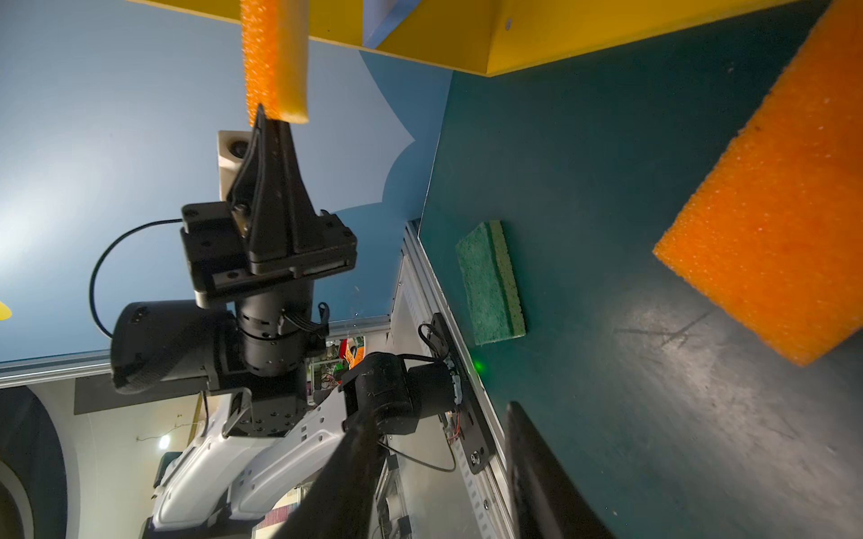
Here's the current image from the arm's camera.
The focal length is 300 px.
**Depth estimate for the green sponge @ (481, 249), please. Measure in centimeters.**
32.9cm.

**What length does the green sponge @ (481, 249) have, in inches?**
4.5in.

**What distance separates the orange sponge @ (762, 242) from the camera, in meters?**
0.126m.

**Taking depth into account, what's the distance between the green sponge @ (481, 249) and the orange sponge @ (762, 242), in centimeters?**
22.1cm.

